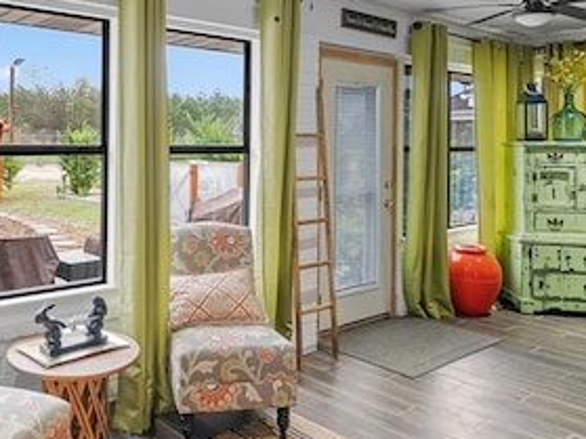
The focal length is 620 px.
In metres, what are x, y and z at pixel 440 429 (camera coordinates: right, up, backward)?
(0.71, -1.06, -3.59)

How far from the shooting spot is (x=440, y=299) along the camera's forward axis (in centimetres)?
572

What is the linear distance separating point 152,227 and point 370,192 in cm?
250

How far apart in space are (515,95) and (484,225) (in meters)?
1.33

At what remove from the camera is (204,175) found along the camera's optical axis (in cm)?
417

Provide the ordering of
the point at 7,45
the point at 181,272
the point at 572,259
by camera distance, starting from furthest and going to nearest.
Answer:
1. the point at 572,259
2. the point at 181,272
3. the point at 7,45

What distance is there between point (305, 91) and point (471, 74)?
238 centimetres

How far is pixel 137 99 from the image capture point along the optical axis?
123 inches

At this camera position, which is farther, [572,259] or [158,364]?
[572,259]

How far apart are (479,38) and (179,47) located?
3333 mm

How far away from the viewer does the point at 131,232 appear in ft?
10.6

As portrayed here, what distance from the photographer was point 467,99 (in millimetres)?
6322

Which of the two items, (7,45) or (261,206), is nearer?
(7,45)

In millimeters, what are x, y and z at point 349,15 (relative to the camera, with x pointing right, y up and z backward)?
(420, 1581, -4803)

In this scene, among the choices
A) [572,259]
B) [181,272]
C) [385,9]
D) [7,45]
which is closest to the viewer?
[7,45]

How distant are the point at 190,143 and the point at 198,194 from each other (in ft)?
1.23

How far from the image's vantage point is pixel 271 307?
164 inches

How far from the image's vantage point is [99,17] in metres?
3.28

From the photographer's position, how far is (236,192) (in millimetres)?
4355

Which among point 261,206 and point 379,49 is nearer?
point 261,206

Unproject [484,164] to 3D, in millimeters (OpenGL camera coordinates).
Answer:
(1697, 543, -6188)

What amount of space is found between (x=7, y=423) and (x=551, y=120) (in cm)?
575

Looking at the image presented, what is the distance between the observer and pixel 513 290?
623cm
